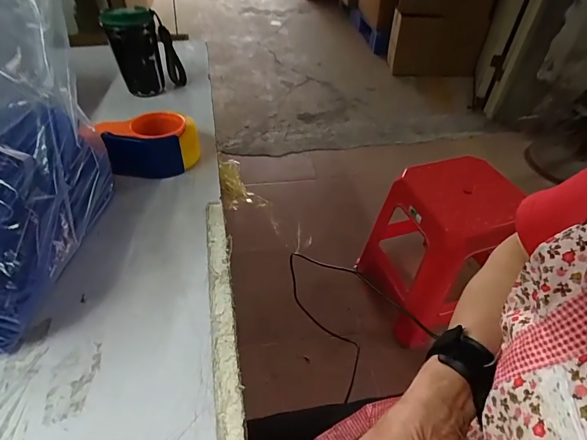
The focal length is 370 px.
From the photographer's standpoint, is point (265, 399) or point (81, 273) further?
point (265, 399)

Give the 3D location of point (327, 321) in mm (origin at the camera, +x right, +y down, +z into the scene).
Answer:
(120, 357, 1288)

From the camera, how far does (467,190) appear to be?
1026 millimetres

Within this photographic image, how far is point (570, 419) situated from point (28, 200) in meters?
0.424

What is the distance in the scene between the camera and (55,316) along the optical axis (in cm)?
38.0

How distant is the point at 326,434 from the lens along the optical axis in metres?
0.387

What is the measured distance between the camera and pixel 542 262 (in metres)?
0.212

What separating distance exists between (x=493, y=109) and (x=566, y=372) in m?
2.280

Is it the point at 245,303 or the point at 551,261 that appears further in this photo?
the point at 245,303

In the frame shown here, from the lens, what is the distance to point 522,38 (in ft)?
5.961

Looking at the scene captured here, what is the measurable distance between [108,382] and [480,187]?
101.0 cm

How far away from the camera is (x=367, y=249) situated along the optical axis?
1317mm

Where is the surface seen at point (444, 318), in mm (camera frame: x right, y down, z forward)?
(449, 293, 1092)

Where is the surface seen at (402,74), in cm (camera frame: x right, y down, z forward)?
(79.5, -105.9, 266.4)

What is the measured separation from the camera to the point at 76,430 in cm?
30.7

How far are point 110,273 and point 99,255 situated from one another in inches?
1.20

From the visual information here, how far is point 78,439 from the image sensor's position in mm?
302

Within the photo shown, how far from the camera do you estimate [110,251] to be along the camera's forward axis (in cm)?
43.7

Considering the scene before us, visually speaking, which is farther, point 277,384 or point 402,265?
point 402,265

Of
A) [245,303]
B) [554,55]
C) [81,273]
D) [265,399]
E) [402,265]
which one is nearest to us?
[81,273]

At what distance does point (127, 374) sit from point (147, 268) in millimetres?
121

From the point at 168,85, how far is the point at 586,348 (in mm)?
755

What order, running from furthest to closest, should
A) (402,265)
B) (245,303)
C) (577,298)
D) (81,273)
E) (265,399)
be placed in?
(402,265) → (245,303) → (265,399) → (81,273) → (577,298)
